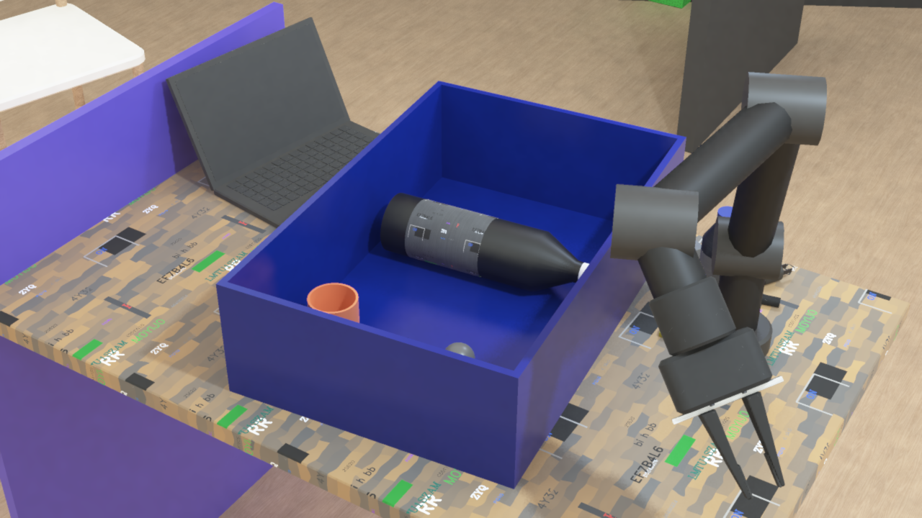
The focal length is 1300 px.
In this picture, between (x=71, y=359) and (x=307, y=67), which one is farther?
(x=307, y=67)

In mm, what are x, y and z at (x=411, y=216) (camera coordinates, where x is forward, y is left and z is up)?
(1855, 71, 61)

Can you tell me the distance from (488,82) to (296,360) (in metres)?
2.604

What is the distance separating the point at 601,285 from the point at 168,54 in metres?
2.901

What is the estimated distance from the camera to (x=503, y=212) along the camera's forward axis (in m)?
2.012

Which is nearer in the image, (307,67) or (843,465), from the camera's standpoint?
(307,67)

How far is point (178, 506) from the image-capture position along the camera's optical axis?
2.414 metres

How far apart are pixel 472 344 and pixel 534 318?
0.343ft

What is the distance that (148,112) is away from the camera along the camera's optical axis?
2.009 metres

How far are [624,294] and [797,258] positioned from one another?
1.639 m

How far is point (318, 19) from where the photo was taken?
4458 millimetres

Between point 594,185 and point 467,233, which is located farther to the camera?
point 594,185

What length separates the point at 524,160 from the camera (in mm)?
2009

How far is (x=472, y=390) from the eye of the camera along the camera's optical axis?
146.9 cm

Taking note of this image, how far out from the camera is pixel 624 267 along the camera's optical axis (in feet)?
5.690

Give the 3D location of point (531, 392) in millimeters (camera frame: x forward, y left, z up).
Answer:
(1487, -80, -153)

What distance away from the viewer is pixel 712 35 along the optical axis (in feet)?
11.615

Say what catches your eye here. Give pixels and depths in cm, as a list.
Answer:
- laptop (269, 121): 212.0 cm
